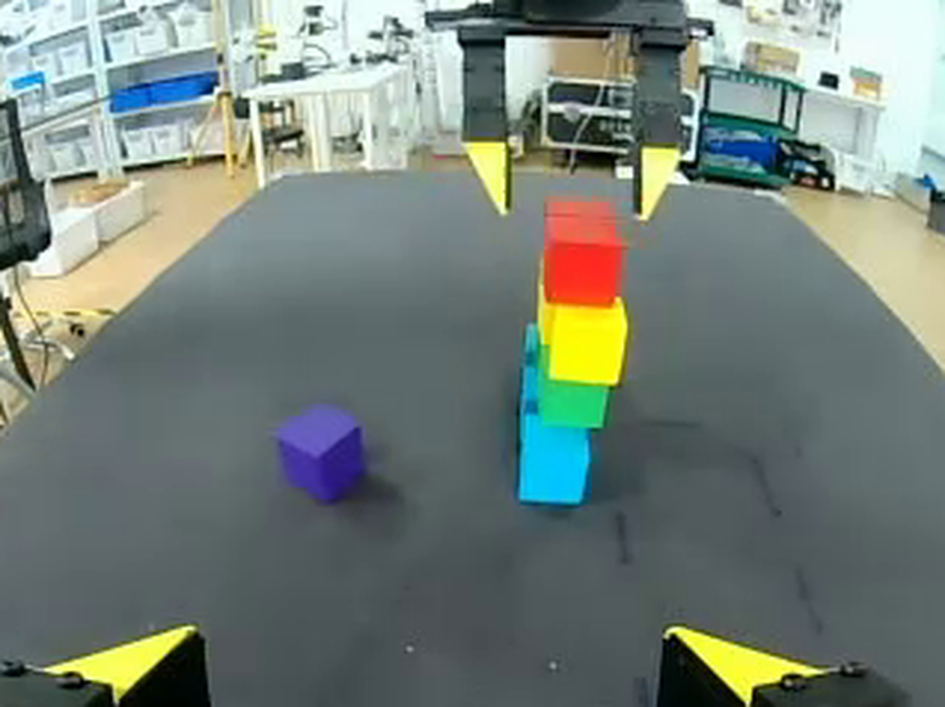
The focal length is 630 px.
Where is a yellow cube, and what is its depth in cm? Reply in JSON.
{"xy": [586, 337], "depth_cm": 25.6}
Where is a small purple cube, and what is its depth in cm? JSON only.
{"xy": [322, 441], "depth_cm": 28.5}
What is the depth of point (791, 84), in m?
3.546
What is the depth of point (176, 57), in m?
3.778
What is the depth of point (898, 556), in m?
0.252
